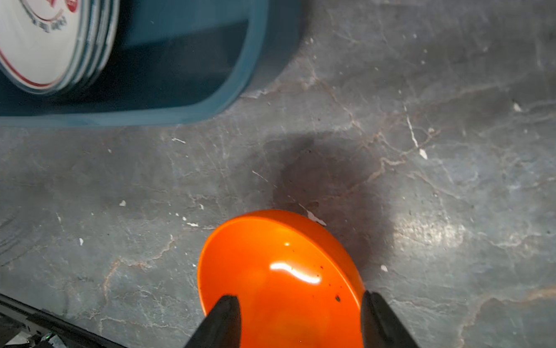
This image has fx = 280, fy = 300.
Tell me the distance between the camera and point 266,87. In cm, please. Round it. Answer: Its depth is about 19 cm.
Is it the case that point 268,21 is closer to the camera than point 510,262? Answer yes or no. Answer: yes
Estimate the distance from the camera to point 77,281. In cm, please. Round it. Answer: Close to 42 cm.
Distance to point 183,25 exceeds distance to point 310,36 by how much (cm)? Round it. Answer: Around 4 cm, I think.
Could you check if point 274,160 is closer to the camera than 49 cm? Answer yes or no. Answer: yes
